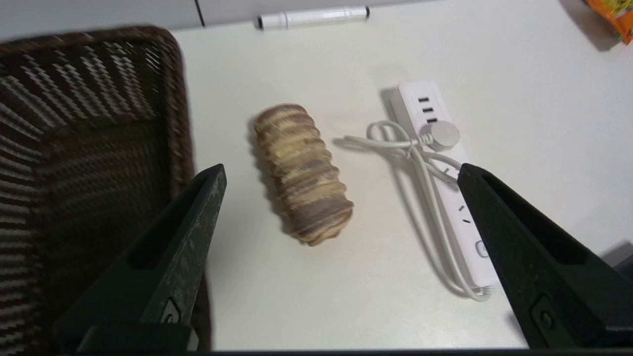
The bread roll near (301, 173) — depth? 0.313 m
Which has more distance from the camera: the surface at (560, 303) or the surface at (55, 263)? the surface at (55, 263)
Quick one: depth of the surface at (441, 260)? 0.342 m
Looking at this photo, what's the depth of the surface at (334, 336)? 0.310 m
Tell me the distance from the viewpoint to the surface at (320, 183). 0.312 m
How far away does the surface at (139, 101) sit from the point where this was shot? 0.344 m
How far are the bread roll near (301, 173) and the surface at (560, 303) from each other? 0.253 m
